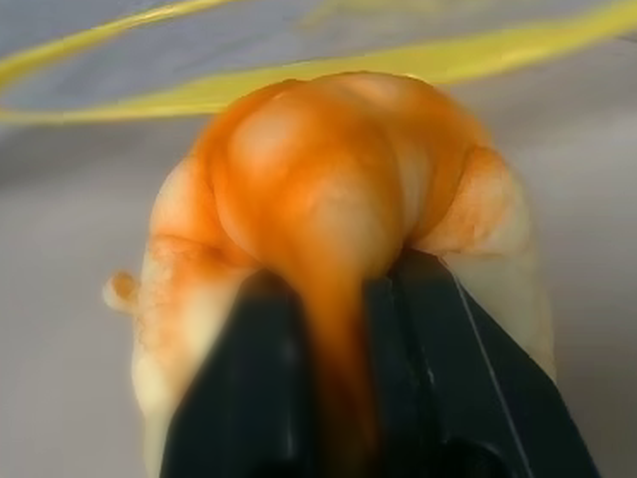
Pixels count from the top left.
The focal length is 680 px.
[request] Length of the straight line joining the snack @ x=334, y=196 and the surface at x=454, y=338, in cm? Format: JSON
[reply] {"result_cm": 2.2}
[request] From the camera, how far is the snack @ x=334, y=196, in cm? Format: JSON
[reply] {"result_cm": 8.1}
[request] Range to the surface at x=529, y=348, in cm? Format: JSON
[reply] {"result_cm": 8.8}
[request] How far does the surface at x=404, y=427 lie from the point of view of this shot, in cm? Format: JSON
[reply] {"result_cm": 6.3}
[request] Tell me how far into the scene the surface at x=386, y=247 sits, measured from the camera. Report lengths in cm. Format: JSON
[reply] {"result_cm": 8.5}
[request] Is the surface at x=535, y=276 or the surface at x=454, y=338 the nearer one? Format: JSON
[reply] {"result": "surface at x=454, y=338"}
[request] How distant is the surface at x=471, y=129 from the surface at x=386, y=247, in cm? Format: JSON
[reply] {"result_cm": 3.0}
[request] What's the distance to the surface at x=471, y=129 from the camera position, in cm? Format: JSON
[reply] {"result_cm": 10.4}
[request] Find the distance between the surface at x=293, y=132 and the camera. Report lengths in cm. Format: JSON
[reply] {"result_cm": 8.8}
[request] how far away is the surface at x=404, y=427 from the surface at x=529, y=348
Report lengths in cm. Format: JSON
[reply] {"result_cm": 3.1}
